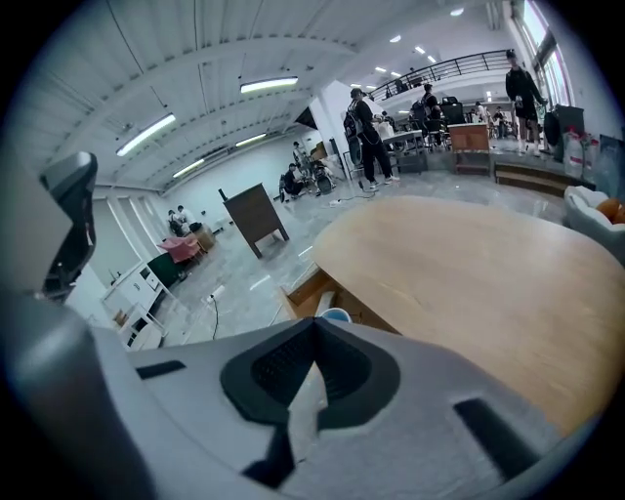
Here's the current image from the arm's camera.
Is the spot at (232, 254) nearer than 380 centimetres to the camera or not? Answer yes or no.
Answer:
Yes.
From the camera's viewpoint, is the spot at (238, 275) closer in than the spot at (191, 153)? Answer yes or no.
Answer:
Yes.
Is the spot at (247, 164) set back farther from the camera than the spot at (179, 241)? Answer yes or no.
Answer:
Yes.
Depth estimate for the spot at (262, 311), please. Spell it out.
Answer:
Ninety-seven centimetres.
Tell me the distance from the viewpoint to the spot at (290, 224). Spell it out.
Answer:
Two hundred thirty-eight centimetres.
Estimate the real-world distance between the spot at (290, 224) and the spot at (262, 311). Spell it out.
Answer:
One hundred sixty-three centimetres.
